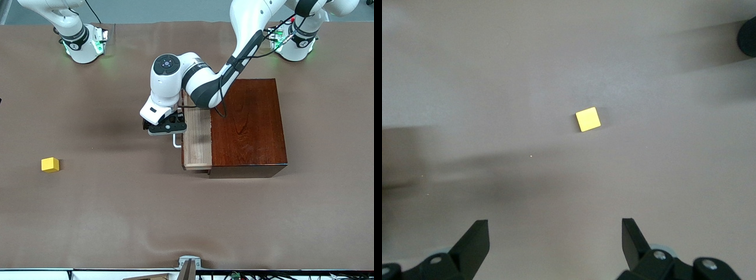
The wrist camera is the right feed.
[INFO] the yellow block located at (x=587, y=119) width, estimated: 5.2 centimeters
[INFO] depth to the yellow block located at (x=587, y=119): 55.2 centimeters
